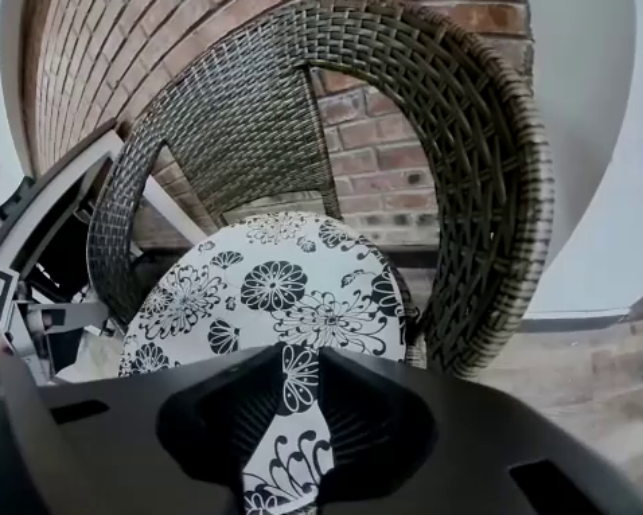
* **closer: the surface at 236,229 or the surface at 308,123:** the surface at 308,123
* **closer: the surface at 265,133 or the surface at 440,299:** the surface at 440,299
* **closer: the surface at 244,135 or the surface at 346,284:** the surface at 346,284
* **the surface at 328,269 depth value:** 25.1 cm
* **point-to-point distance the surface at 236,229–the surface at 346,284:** 24.7 cm
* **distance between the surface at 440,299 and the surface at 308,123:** 25.3 cm
